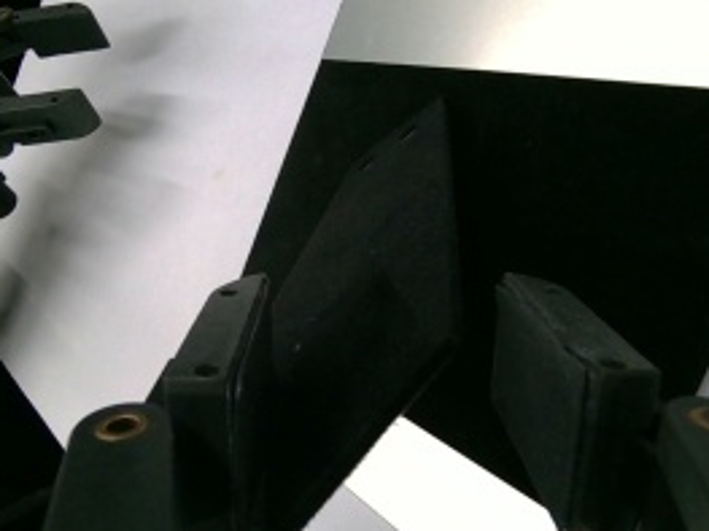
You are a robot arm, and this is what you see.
Between the surface at (x=543, y=521) and the surface at (x=66, y=427), the nearer to the camera turns out to be the surface at (x=543, y=521).
In the depth comparison of the surface at (x=505, y=219) and the surface at (x=381, y=416), the closer one is the surface at (x=381, y=416).
The surface at (x=233, y=133) appears at a camera distance of 263 mm.
From the viewpoint of this photo, the surface at (x=138, y=270) is 293 mm away.
The range from the camera to the surface at (x=497, y=98) is 171 mm.
Straight-line distance, the surface at (x=543, y=521) to the surface at (x=497, y=98): 113 mm.
